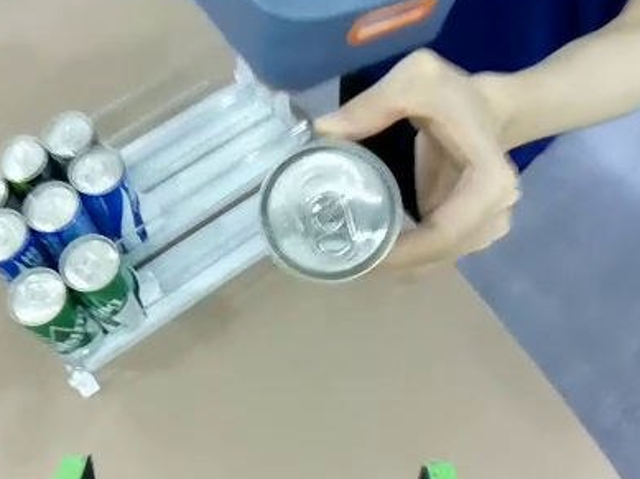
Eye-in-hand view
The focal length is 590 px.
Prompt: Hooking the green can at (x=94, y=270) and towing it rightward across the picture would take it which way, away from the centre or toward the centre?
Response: toward the centre

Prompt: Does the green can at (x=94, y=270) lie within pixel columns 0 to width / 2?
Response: yes

